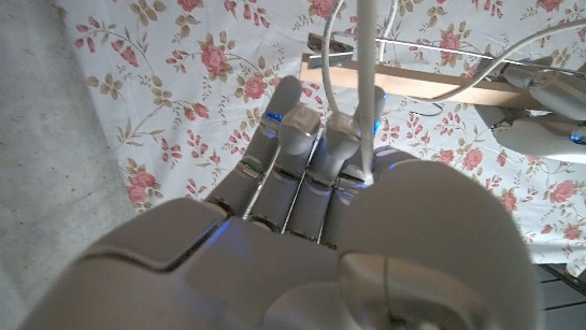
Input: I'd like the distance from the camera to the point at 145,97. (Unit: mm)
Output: Approximately 610 millimeters.
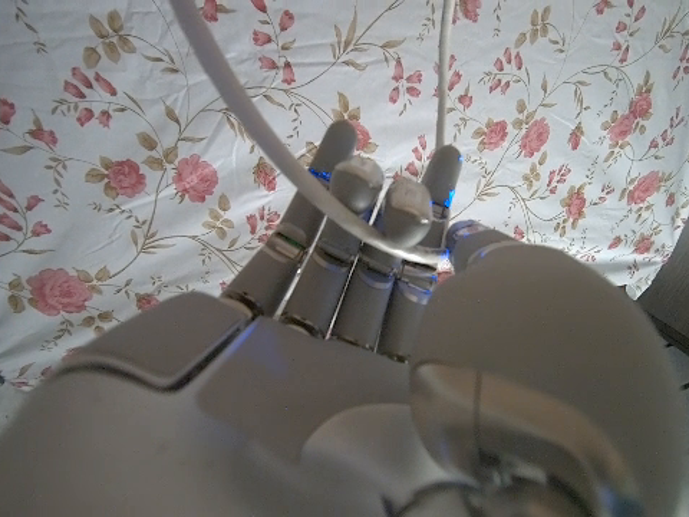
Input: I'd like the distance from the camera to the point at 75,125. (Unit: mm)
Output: Approximately 432 millimeters.
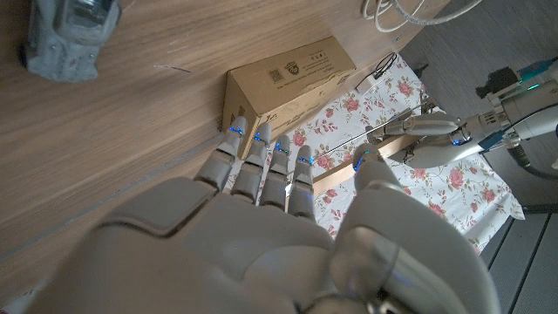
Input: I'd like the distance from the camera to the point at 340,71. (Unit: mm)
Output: Approximately 305 millimeters.
